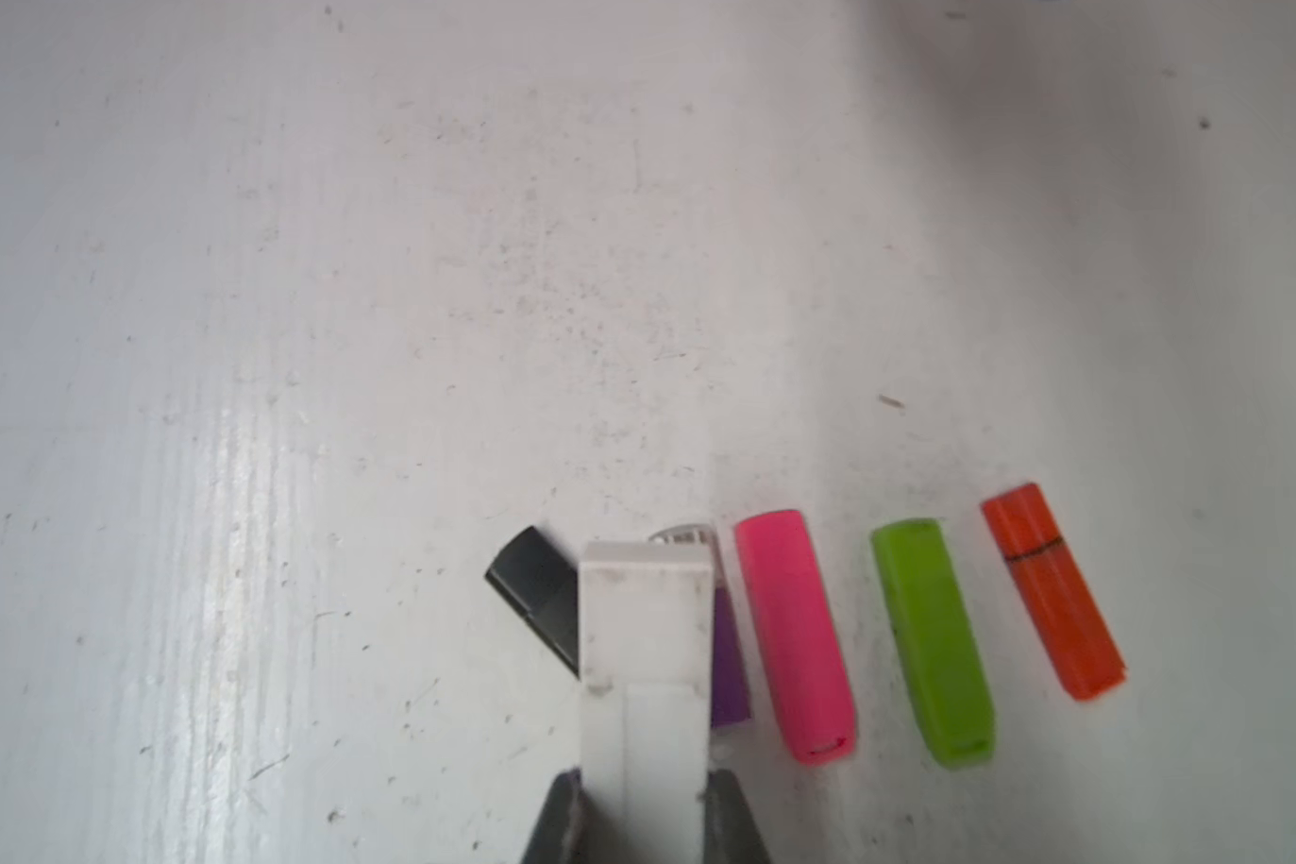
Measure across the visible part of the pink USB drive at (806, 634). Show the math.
Real span ≈ 2.0 cm
Edges: (759, 647), (833, 628)
Apparent span = √((833 - 759)² + (647 - 628)²) = 76 px
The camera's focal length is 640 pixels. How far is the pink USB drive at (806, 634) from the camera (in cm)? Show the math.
Distance from the camera = focal length × real span / apparent span = 640 × 2.0 / 76 = 16.8 cm
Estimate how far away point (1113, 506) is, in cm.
19.9
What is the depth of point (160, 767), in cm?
14.0
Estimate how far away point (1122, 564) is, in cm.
19.4
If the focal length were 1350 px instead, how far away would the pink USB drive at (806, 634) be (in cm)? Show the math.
Distance from the camera = focal length × real span / apparent span = 1350 × 2.0 / 76 = 35.5 cm
